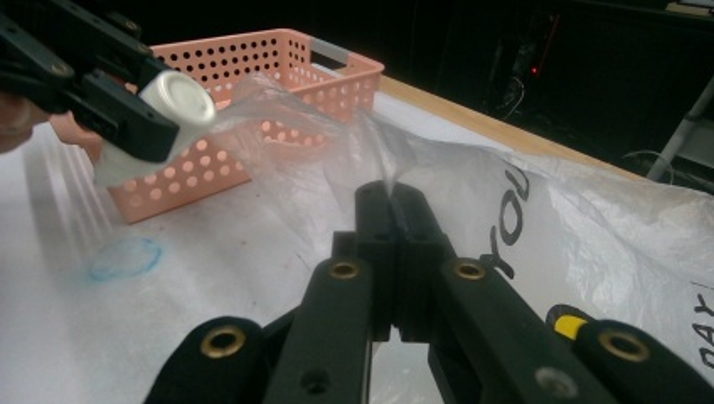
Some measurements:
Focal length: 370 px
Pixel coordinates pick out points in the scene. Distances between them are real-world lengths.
distance from pixel (595,51) to pixel (273,354) is roughly 187 cm
In this image, the depth of pixel (674,76) is roughly 126 cm.
As the crow flies, pixel (66,120) to pixel (115,154) is 14 cm.
The distance separating pixel (687,76) and pixel (155,122) is roughly 166 cm.
The photo places pixel (155,122) at a depth of 15 cm.
Pixel (115,154) lies at roughly 17 cm from the camera.
